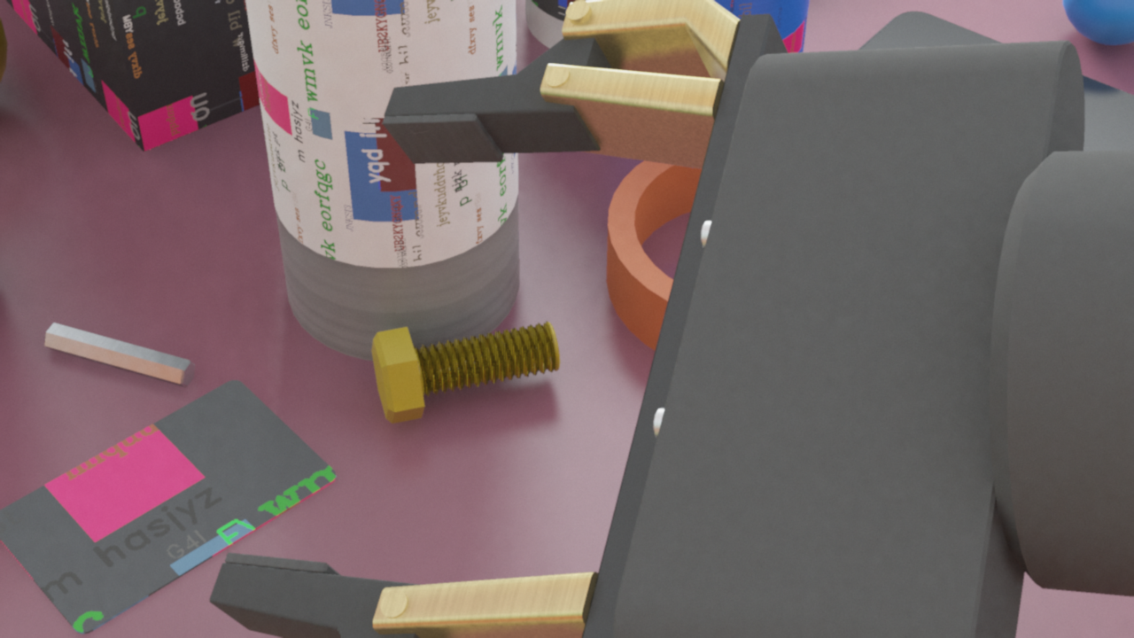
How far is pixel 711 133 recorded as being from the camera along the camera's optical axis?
0.962 ft

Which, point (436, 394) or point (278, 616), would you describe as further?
point (436, 394)

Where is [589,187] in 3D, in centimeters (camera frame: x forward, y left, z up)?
(60.8, -0.8, 4.6)

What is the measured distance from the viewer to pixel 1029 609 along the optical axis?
0.479 m

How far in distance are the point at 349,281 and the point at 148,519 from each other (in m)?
0.091

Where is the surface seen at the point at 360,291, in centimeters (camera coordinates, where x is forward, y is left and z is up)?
(52.6, 6.2, 0.8)

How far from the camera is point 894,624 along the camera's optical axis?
9.13 inches

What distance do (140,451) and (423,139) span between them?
0.739 feet

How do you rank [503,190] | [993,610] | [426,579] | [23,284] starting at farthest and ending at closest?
[23,284], [503,190], [426,579], [993,610]

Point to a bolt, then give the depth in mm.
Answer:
(455, 364), 522 mm

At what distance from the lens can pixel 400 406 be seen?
513mm

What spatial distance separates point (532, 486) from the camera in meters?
0.509

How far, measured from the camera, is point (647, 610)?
0.811 ft

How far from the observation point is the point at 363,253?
20.27 inches

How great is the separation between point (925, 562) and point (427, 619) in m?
0.076

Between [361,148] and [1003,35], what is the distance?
302 millimetres

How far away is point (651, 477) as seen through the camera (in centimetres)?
25.8

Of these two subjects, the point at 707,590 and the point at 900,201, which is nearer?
the point at 707,590
